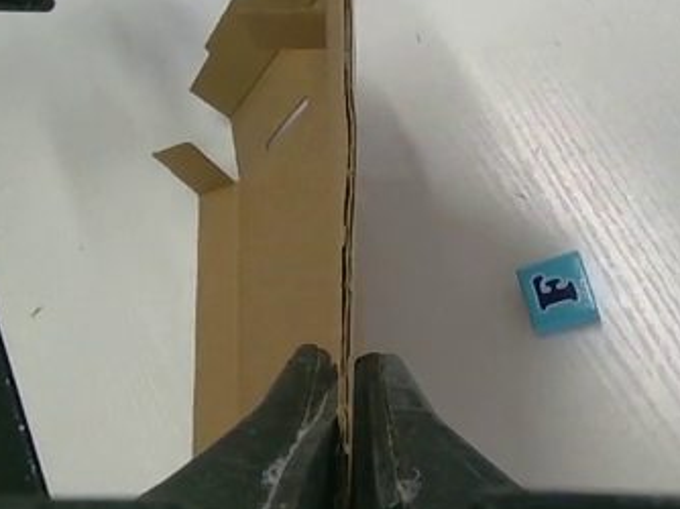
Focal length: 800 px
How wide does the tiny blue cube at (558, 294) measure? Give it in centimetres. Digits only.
2.9
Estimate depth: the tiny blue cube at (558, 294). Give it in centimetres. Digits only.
35.0
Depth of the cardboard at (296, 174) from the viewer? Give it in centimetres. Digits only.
37.6
